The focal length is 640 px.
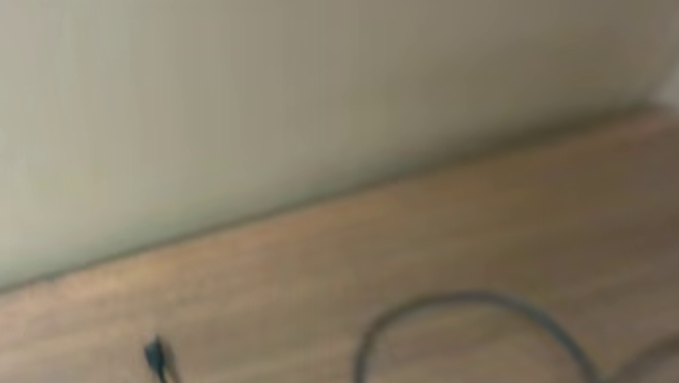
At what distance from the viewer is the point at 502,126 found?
0.501m

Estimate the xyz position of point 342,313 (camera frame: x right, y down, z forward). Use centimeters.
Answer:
(0.1, 7.6, 39.4)

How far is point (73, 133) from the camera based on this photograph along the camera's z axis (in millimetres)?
336

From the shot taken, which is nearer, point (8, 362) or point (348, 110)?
point (8, 362)

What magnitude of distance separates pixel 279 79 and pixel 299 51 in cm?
2.0

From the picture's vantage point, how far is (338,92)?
402 mm

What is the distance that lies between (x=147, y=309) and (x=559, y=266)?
270mm

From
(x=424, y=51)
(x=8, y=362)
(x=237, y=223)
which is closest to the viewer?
(x=8, y=362)

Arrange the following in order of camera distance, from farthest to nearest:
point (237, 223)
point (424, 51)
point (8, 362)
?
1. point (237, 223)
2. point (424, 51)
3. point (8, 362)

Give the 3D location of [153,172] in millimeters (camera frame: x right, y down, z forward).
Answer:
(-116, -11, 384)

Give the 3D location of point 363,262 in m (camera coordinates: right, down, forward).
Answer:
(0.015, 0.048, 0.421)

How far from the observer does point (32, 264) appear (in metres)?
0.393

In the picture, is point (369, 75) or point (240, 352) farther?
point (369, 75)

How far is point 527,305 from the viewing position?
1.346ft

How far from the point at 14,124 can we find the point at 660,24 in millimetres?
437

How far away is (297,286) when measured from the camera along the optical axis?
40.4cm

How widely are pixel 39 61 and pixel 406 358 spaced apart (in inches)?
10.20

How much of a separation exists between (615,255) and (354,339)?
0.190 meters

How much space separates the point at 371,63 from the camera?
39.6 cm

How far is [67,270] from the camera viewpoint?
0.398 meters

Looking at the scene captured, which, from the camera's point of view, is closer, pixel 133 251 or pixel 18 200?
pixel 18 200

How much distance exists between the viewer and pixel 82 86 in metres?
0.317

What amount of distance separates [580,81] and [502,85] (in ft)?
0.242
